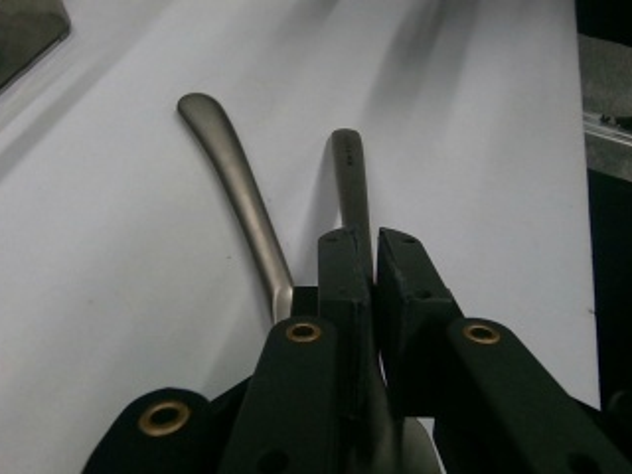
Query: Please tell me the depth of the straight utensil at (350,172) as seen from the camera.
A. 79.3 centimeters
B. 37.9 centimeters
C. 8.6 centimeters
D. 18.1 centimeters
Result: D
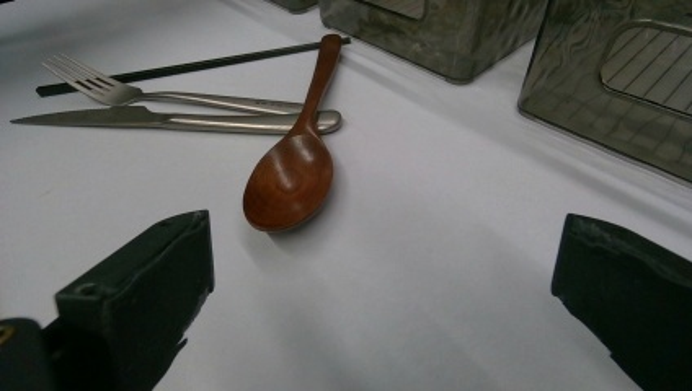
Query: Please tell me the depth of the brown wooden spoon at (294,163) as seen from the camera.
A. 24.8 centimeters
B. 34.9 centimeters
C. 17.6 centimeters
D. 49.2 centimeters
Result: C
